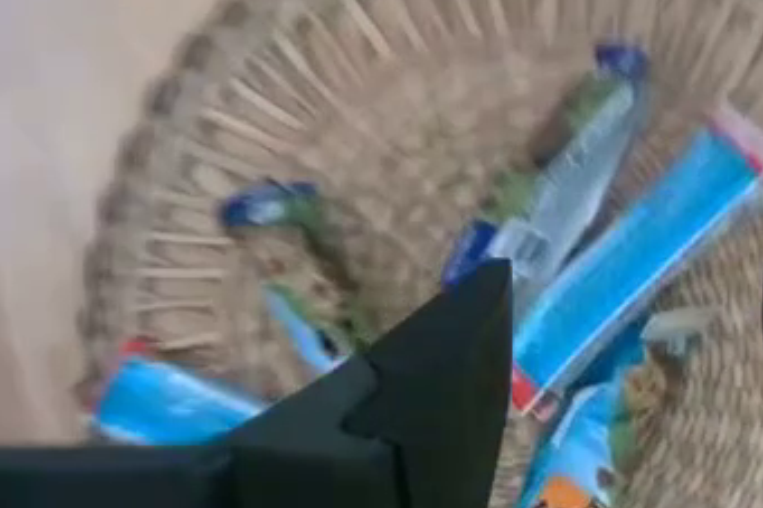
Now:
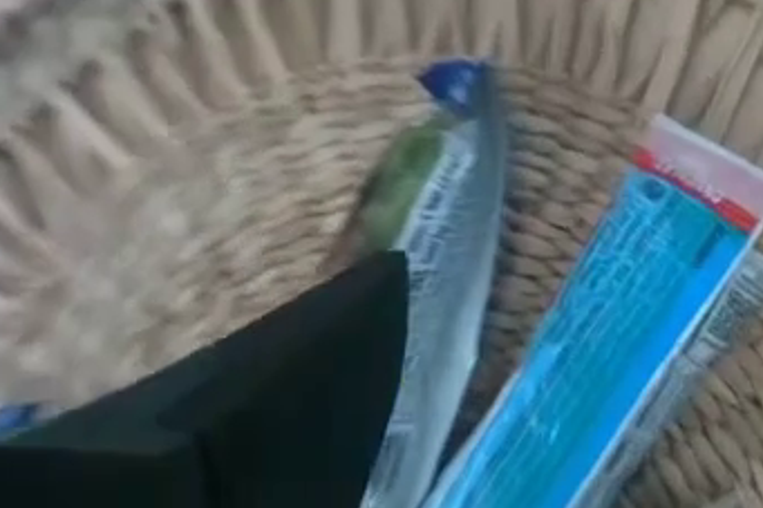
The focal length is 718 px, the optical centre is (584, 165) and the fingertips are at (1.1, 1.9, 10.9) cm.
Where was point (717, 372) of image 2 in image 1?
[723, 244]
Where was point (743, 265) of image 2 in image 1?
[753, 191]
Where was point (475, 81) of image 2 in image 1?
[636, 63]
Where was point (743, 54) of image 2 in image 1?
out of view
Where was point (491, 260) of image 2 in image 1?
[617, 158]
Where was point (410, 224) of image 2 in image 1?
[585, 131]
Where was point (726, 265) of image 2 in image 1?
[743, 189]
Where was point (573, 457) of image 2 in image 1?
[645, 264]
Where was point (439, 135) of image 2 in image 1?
[613, 89]
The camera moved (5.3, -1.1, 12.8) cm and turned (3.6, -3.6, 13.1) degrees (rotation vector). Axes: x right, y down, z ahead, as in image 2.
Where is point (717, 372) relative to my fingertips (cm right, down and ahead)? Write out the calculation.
Match in image 1: (723, 244)
Lens distortion: small
Without the rotation = (723, 244) rotated by (-3.6, 3.6, -13.1) degrees = (791, 252)
Shift in y = 252 - 372 = -120 px
Pixels from centre = 252 - 165 = 87 px
Depth = (focal length * move down - pixels from centre * move ahead) / shift = (718 * (-1.1) - 87 * 12.8) / (-120) = (-789.8 - 1113.6) / (-120) = -1903.4 / (-120) = 15.9 cm
Right of the camera = (x - centre x) * depth / focal length = (717 - 584) * 15.9 / 718 = 2.9 cm
Down from the camera = (y - centre y) * depth / focal length = (372 - 165) * 15.9 / 718 = 4.6 cm
From the fingertips = (right, down, depth) - fingertips = (2.9, 4.6, 15.9) - (1.1, 1.9, 10.9) = (1.8, 2.7, 5.0) cm
Is that point where the fingertips would close? no
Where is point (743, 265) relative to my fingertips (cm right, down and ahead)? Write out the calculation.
Match in image 1: (753, 191)
Lens distortion: small
Without the rotation = (753, 191) rotated by (-3.6, 3.6, -13.1) degrees = (808, 192)
Shift in y = 192 - 265 = -73 px
Pixels from centre = 192 - 165 = 27 px
Depth = (focal length * move down - pixels from centre * move ahead) / shift = (718 * (-1.1) - 27 * 12.8) / (-73) = (-789.8 - 345.6) / (-73) = -1135.4 / (-73) = 15.6 cm
Right of the camera = (x - centre x) * depth / focal length = (743 - 584) * 15.6 / 718 = 3.5 cm
Down from the camera = (y - centre y) * depth / focal length = (265 - 165) * 15.6 / 718 = 2.2 cm
From the fingertips = (right, down, depth) - fingertips = (3.5, 2.2, 15.6) - (1.1, 1.9, 10.9) = (2.4, 0.3, 4.7) cm
Is that point where the fingertips would close? no
